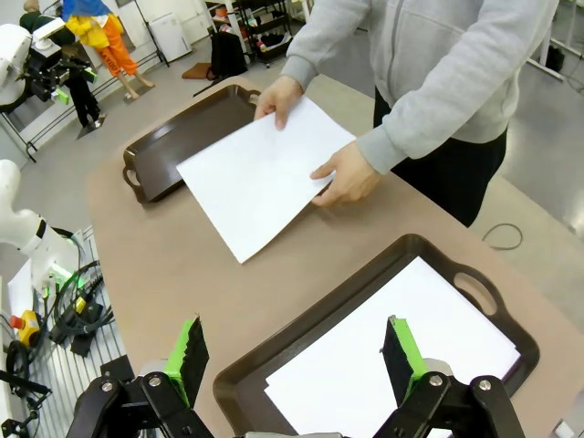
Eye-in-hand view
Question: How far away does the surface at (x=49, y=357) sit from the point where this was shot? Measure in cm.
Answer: 68.6

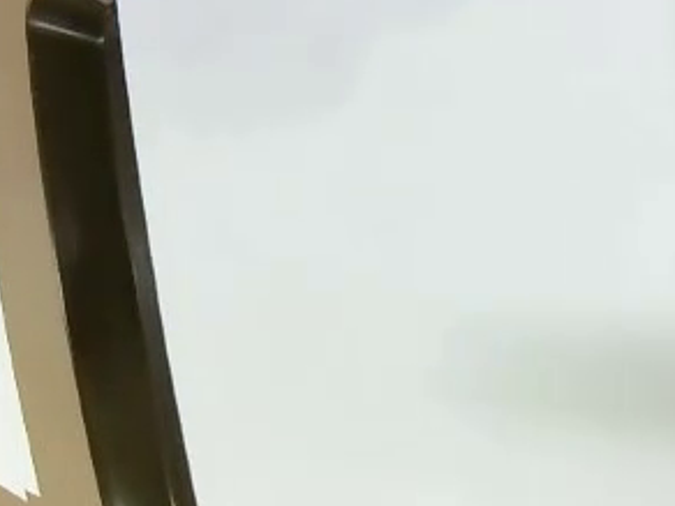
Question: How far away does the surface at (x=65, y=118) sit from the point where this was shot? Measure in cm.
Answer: 32.7

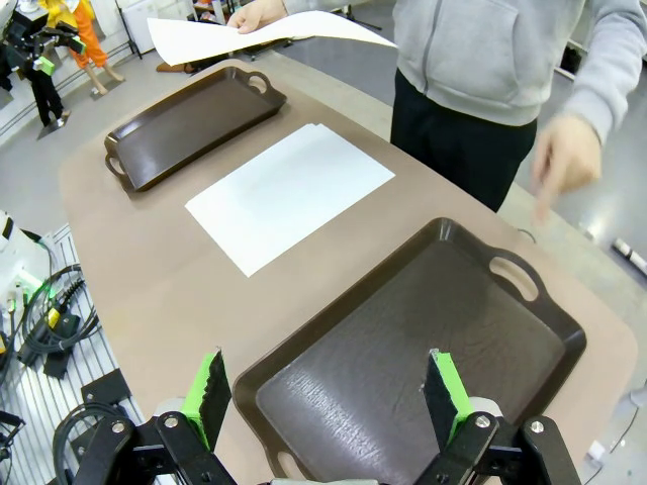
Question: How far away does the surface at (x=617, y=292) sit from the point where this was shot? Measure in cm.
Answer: 132.9

